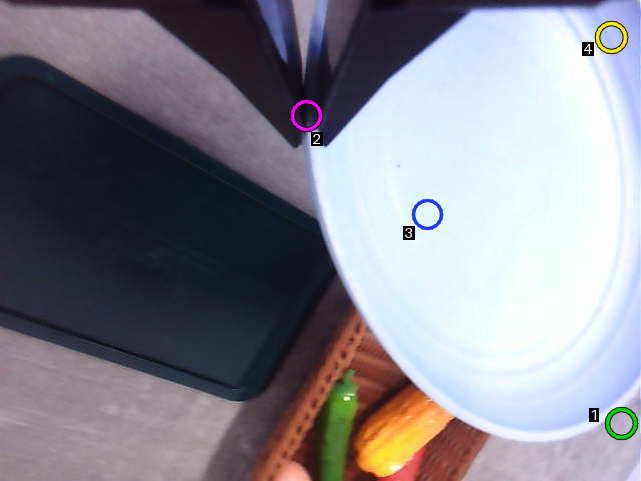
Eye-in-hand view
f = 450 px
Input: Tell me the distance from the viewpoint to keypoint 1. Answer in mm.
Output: 602
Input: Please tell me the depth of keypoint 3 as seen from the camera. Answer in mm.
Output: 154
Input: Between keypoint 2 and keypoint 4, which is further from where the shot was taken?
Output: keypoint 4
